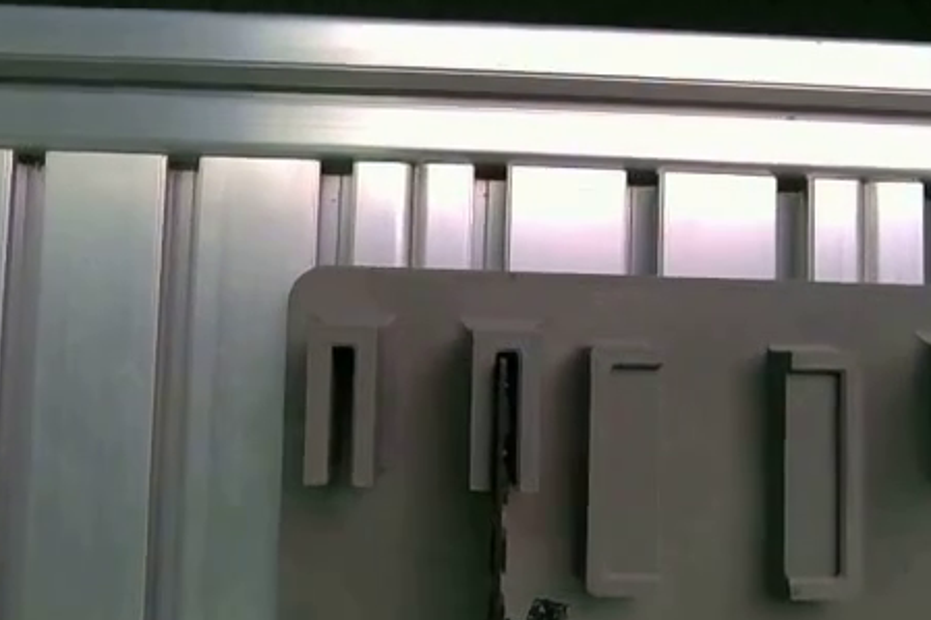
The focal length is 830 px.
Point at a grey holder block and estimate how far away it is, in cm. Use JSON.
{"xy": [815, 444], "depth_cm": 19.5}
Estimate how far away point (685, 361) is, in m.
0.204
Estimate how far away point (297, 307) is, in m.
0.203
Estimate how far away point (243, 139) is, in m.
0.208
